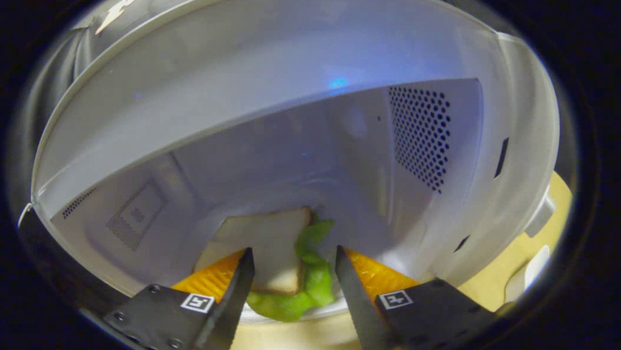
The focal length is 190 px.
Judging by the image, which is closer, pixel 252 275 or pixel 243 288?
pixel 243 288

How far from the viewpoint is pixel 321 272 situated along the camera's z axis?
0.454 feet

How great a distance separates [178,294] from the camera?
55 mm

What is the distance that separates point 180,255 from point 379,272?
24.9cm

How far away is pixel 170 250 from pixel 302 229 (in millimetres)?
197

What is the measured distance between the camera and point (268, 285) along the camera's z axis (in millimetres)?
120

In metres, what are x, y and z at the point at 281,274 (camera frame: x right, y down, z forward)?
(-0.021, 0.089, 0.129)

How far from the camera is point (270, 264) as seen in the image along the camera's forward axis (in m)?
0.140

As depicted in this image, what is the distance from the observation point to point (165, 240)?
198mm

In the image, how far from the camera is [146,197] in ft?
0.685

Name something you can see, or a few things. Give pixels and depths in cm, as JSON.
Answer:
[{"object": "food", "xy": [283, 253], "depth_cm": 15.0}]

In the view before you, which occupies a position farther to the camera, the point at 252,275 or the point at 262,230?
the point at 262,230

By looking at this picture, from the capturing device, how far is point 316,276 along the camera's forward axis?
0.135 metres

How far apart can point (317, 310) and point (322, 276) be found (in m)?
0.045

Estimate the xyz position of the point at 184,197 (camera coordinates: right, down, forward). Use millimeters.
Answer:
(-225, 48, 283)

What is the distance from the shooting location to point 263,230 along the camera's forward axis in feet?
0.626

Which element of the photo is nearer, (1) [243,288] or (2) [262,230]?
(1) [243,288]

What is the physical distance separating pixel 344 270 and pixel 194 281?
0.097m
